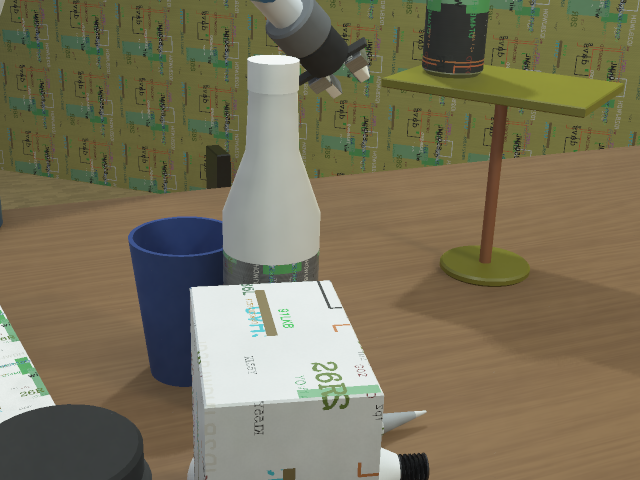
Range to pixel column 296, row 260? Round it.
About 54 cm.

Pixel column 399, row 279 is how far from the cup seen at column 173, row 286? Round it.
About 27 cm.

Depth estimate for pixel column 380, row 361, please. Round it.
About 67 cm.

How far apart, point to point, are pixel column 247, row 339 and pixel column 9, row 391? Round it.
About 26 cm.

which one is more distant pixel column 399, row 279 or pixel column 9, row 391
Pixel column 399, row 279.

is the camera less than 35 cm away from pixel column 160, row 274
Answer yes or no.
No.

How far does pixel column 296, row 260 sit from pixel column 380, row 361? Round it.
About 16 cm.

